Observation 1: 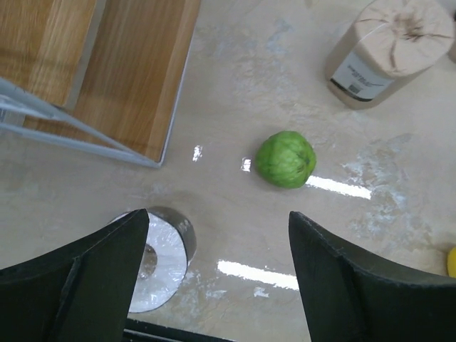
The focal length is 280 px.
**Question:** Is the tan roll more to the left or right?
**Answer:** right

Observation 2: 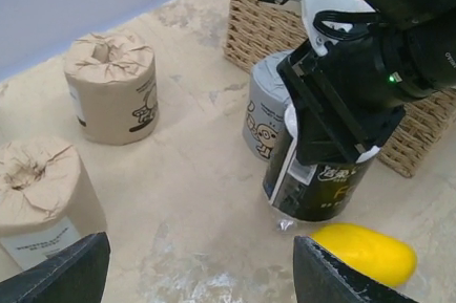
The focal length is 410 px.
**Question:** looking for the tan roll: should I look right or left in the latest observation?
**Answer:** left

